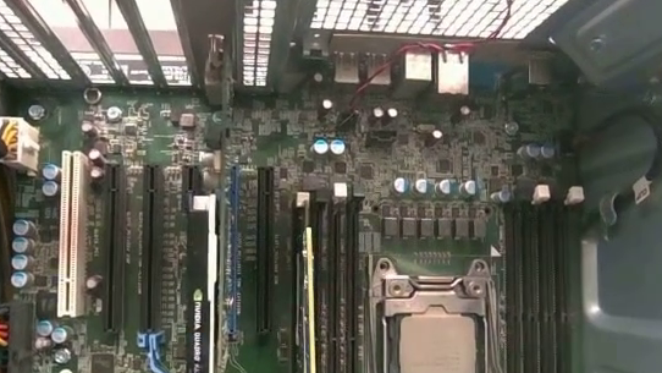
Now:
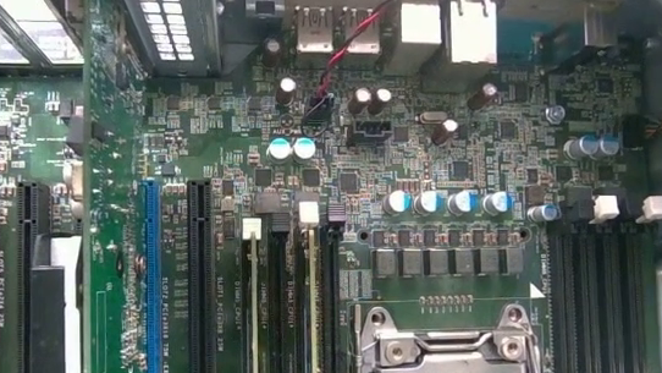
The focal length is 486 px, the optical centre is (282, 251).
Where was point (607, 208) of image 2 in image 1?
[542, 193]
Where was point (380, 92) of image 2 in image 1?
[390, 110]
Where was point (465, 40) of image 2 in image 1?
[447, 79]
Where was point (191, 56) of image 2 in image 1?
[264, 83]
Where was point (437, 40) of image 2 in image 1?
[429, 78]
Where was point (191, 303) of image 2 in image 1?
[258, 250]
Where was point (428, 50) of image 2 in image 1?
[422, 84]
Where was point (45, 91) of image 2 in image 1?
[160, 103]
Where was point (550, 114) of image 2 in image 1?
[508, 128]
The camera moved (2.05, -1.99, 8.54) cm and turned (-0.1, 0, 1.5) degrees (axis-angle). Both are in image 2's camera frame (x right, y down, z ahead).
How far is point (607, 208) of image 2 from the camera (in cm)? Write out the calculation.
Match in image 1: (542, 193)
Lens distortion: small
Corrected for the turn = (542, 193) rotated by (0.1, 0, -1.5) degrees = (540, 185)
Shift in x = 540 - 607 = -67 px
Pixels from centre = 540 - 282 = 258 px
Depth = (focal length * move right - pixels from centre * move ahead) / shift = (486 * 2.05 - 258 * 8.54) / (-67) = (996.3 - 2203.32) / (-67) = -1207.02 / (-67) = 18.0 cm
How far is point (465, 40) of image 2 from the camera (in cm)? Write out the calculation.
Match in image 1: (447, 79)
Lens distortion: small
Corrected for the turn = (447, 79) rotated by (0.1, 0, -1.5) degrees = (443, 74)
Shift in y = 74 - 40 = 34 px
Pixels from centre = 74 - 251 = -177 px
Depth = (focal length * move down - pixels from centre * move ahead) / shift = (486 * (-1.99) - (-177) * 8.54) / 34 = (-967.14 - (-1511.58)) / 34 = 544.44 / 34 = 16.0 cm
